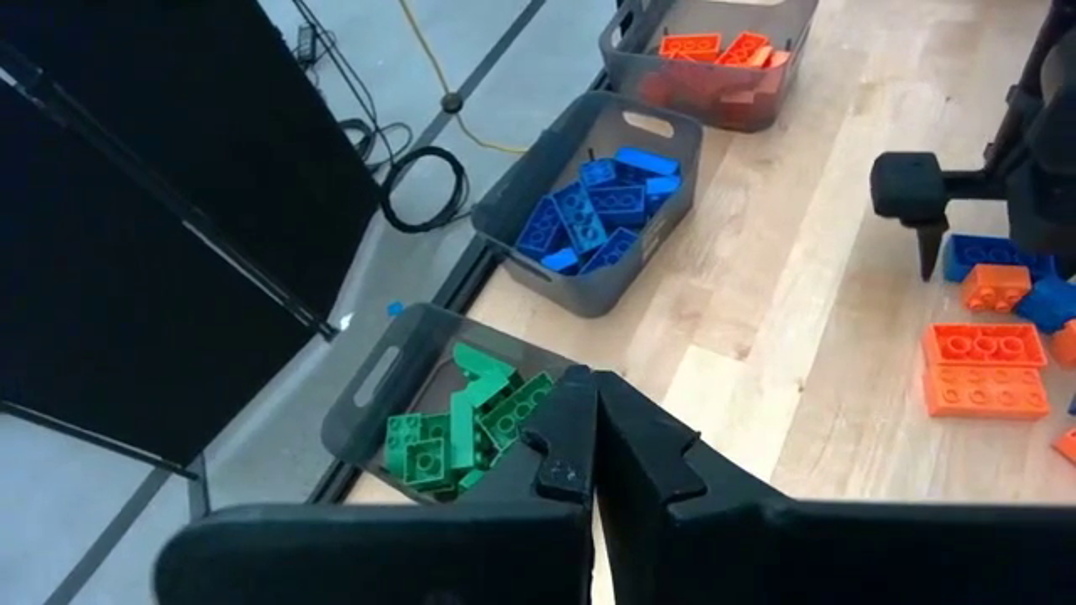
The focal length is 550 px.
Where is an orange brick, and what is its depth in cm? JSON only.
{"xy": [996, 286], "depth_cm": 39.9}
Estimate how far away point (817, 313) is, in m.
0.451
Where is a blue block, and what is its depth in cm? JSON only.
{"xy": [580, 219], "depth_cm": 51.7}
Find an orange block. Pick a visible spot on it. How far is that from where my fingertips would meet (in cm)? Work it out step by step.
Where the fingertips would meet: at (593, 403), depth: about 11.0 cm
Orange block: at (999, 394), depth: about 36.9 cm
Forward = object depth - fingertip depth = 36.9 - 11.0 = 25.9 cm
Right of the fingertips: about 30.3 cm
Down from the fingertips: about 4.0 cm
Distance = sqrt(forward^2 + right^2 + down^2) = sqrt(25.9^2 + 30.3^2 + 4.0^2) = 40.1 cm
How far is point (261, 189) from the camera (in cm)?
141.1
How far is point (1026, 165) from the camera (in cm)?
33.8
